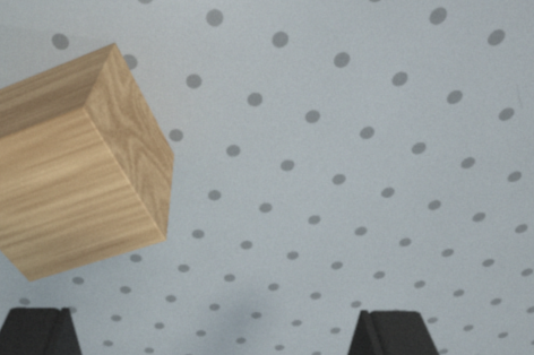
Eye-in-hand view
Prompt: In the left-right direction, how far is the spot at 171,123 from the fingers? (Unit: meters)
Response: Left by 0.015 meters

Prompt: I need to center on the cube at 62,166. Shift left or right?
A: right B: left
Response: B

Prompt: What is the distance that the fingertips are from the spot at 148,53?
A: 0.159 meters B: 0.083 meters
Response: B

Prompt: In order to align with the spot at 137,36, should the arm translate left or right?
A: right B: left
Response: B

Prompt: how far do I still have to push forward to be even with the cube at 62,166
(Unit: meters)
Response: 0.014 meters

